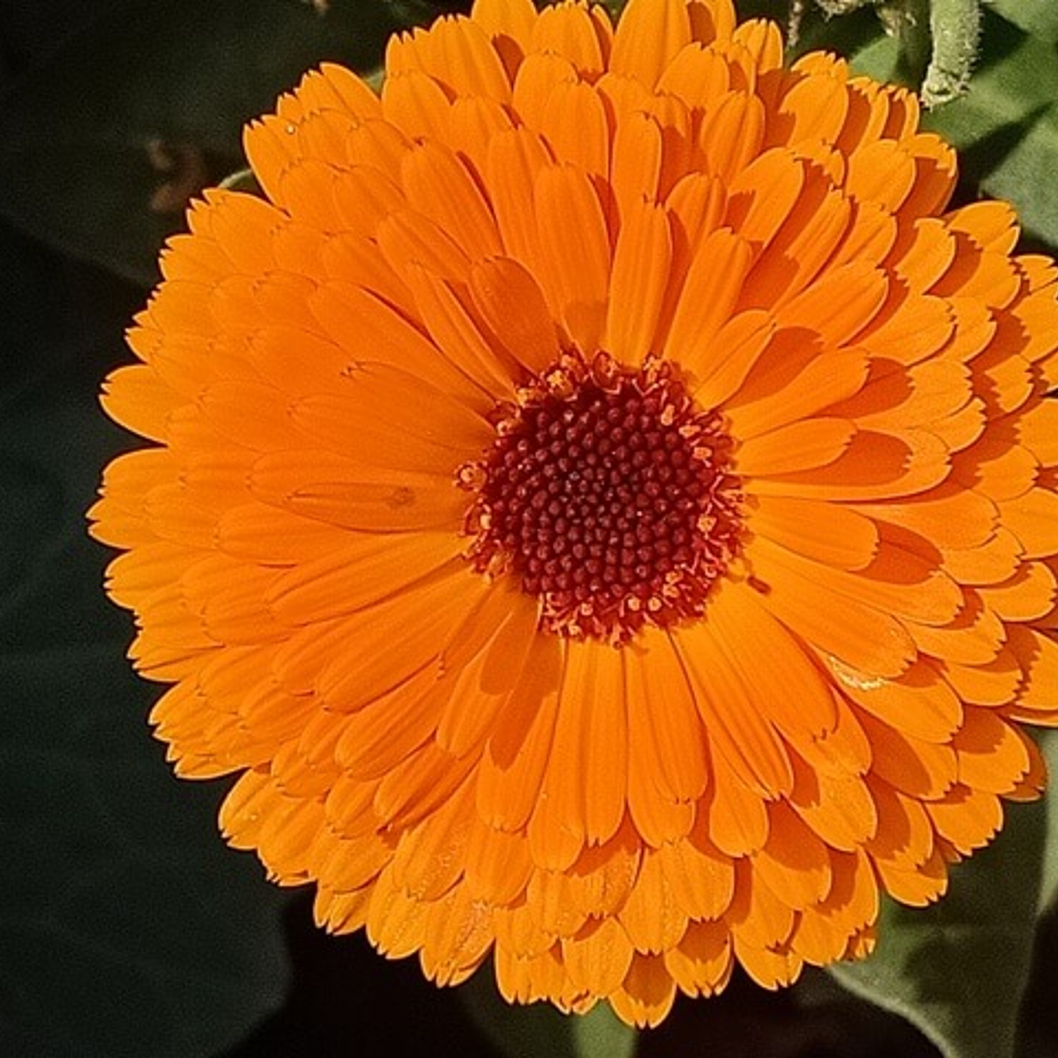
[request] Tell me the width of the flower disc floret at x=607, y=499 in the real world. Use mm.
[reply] About 19 mm.
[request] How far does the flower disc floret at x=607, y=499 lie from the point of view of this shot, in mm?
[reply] The flower disc floret at x=607, y=499 sits about 191 mm away.
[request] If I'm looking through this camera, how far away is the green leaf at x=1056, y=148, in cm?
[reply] 18.2 cm from the camera.
